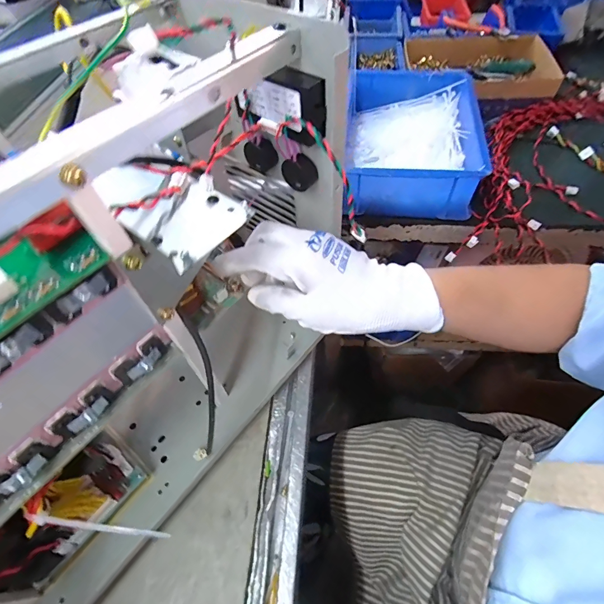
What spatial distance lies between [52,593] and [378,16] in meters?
1.127

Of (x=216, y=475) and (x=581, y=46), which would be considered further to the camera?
(x=581, y=46)

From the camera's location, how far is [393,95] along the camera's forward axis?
0.647 metres

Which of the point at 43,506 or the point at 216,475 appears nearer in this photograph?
the point at 43,506

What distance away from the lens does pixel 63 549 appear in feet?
0.953

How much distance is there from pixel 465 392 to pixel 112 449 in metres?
1.042

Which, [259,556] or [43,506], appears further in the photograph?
[259,556]

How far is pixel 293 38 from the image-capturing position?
0.691 feet

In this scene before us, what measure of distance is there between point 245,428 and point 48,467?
0.608 feet

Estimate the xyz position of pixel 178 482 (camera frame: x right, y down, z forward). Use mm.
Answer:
(-120, 174, 344)

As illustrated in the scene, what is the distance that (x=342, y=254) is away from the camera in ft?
0.854

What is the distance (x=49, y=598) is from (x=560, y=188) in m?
0.779

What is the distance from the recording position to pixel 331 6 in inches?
44.15

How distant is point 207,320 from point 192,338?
27 mm

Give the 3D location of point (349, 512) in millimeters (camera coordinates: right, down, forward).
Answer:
(67, 297, 502)

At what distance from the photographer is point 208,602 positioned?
0.991 ft

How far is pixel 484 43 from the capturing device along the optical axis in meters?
0.703

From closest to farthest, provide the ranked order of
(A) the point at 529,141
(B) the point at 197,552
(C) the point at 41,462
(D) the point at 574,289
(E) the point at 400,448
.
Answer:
(C) the point at 41,462 < (D) the point at 574,289 < (B) the point at 197,552 < (E) the point at 400,448 < (A) the point at 529,141

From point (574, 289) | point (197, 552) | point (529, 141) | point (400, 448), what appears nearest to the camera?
point (574, 289)

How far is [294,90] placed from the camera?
22.3 cm

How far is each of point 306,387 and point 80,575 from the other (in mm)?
260

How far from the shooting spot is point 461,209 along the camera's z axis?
19.65 inches

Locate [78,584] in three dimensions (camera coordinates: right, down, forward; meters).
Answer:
(-0.191, 0.242, 0.305)
